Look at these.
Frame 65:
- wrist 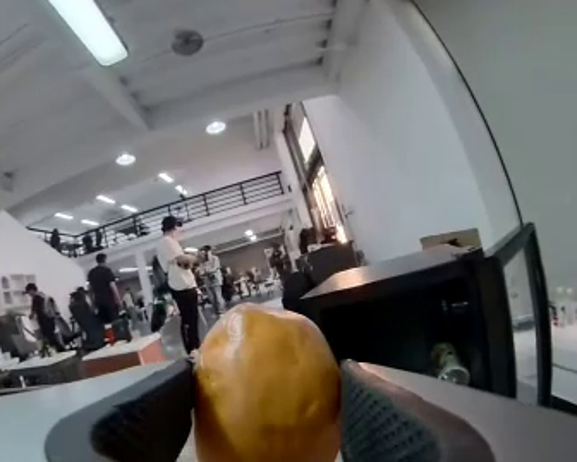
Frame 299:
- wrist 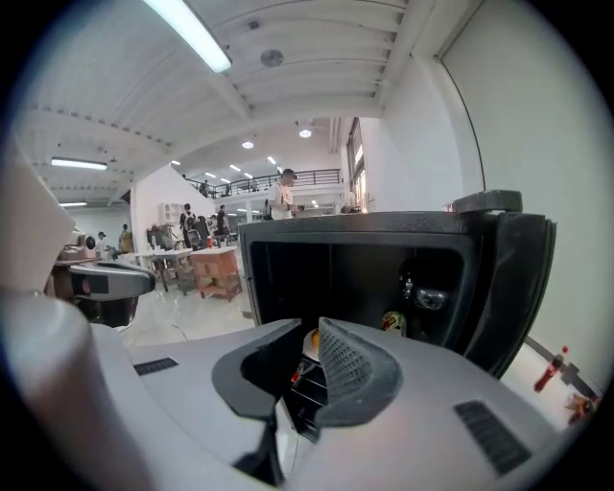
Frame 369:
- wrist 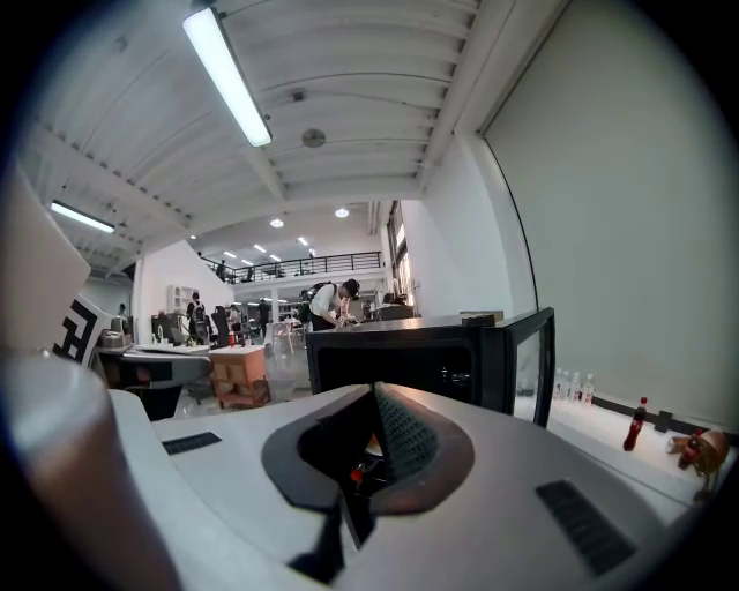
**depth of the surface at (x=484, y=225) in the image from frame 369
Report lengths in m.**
About 1.24 m from the camera.

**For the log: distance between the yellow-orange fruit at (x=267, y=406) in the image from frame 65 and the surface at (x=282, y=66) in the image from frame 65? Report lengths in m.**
It's about 3.05 m.

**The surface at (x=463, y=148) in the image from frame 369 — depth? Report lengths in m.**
Estimated at 1.27 m.

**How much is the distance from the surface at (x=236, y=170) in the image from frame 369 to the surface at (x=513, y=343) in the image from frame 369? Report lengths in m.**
That's roughly 2.86 m.

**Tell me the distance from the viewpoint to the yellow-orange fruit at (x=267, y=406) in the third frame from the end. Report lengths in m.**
About 0.08 m.

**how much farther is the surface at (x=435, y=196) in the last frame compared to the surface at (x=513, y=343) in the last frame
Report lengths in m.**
I'd say 1.88 m.

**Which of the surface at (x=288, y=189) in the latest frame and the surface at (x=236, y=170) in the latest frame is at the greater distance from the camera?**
My answer is the surface at (x=288, y=189) in the latest frame.

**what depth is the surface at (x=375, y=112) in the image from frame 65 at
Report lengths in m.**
2.17 m.

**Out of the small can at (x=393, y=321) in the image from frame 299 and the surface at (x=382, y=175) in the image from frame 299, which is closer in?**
I'd say the small can at (x=393, y=321) in the image from frame 299.

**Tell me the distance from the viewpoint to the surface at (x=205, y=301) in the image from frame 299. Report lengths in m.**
2.03 m from the camera.

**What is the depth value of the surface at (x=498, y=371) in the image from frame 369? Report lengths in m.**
0.20 m.

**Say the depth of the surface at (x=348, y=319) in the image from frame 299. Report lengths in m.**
0.55 m, roughly.

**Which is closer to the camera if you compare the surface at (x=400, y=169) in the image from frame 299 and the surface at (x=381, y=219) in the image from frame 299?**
Should be the surface at (x=381, y=219) in the image from frame 299.

